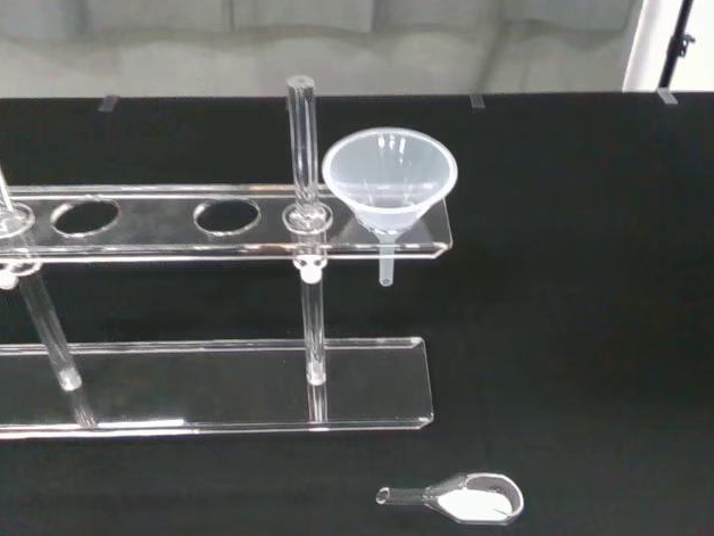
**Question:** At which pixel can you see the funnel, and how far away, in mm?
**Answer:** (x=389, y=179), 495 millimeters

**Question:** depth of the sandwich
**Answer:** I can't spot any sandwich.

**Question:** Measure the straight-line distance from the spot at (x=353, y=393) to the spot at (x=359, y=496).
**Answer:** They're about 99 millimeters apart.

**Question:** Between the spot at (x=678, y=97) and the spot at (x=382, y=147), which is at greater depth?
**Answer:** The spot at (x=678, y=97) is farther.

